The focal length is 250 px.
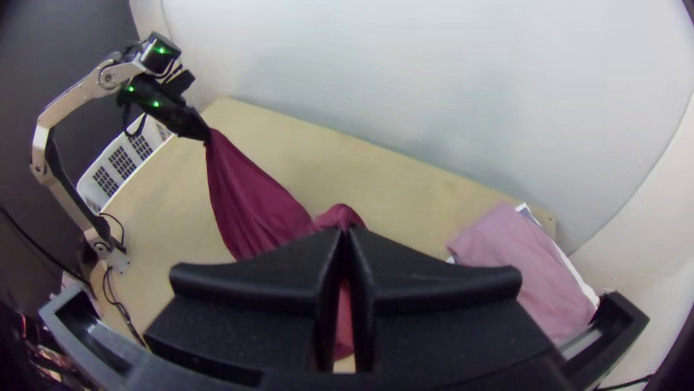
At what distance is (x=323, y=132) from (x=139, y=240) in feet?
2.032

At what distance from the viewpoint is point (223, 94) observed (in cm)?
94.7

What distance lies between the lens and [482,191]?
1.770 ft

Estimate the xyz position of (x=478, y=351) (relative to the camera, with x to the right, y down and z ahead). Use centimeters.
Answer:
(2.1, 3.0, 2.7)

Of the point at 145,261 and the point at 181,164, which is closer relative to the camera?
the point at 145,261

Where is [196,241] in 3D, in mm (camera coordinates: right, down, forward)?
(-352, 175, 481)

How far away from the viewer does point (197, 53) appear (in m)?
0.844

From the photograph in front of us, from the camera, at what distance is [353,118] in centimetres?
70.5

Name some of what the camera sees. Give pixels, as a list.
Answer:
- cloth [252,198]

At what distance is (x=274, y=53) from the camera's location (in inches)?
26.42

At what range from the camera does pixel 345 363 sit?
0.310 meters

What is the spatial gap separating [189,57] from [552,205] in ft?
4.949

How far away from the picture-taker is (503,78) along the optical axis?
42.1 cm

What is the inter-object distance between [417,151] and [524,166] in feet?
1.003

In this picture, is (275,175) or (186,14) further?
(186,14)

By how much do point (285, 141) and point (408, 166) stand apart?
1.132 feet

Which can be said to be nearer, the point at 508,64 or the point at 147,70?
the point at 147,70

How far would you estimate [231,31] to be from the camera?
26.70 inches
